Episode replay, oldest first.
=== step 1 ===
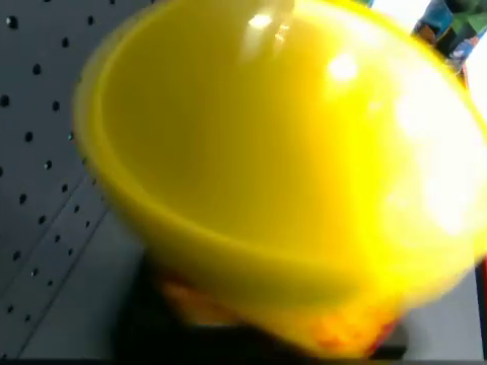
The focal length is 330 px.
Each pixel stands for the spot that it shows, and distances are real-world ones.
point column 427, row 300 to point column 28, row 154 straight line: 27.4 cm
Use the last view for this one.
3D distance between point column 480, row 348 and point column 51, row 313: 28.5 cm
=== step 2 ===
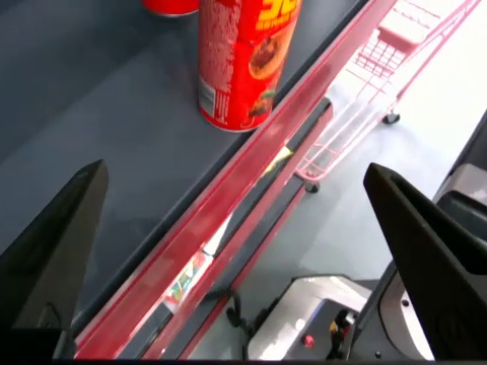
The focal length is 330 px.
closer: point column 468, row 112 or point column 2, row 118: point column 2, row 118
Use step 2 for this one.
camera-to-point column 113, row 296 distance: 21.6 cm
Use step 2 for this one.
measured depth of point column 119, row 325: 22.1 cm
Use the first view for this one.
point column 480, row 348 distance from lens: 22.6 cm
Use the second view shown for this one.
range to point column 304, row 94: 33.7 cm
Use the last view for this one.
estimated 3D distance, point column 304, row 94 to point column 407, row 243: 25.5 cm
